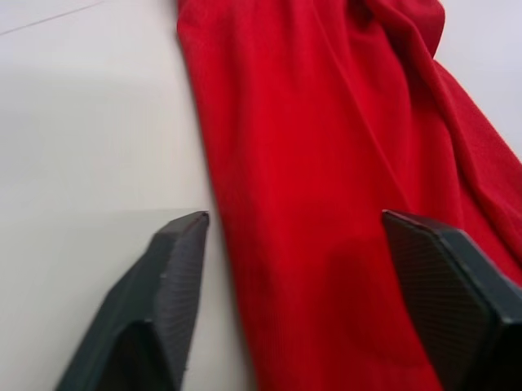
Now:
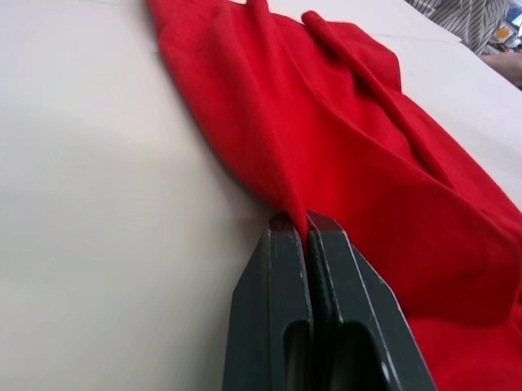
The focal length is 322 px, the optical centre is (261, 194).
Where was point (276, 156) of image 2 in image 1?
moved
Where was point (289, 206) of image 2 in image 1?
moved
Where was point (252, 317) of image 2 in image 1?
on the gripper
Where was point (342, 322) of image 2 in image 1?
on the gripper
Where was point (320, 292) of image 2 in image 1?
on the gripper
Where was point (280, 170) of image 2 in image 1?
moved
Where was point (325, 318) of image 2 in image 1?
on the gripper
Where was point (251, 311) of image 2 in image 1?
on the gripper
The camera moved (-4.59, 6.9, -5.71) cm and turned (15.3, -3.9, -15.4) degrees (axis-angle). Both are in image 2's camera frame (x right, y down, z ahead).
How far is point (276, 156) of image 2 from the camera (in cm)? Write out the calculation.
Same point in image 1: it moved, so can't triangulate
Depth by eye ≈ 9.0 cm
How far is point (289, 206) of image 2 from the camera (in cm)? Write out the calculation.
Same point in image 1: it moved, so can't triangulate
Depth by eye ≈ 8.1 cm
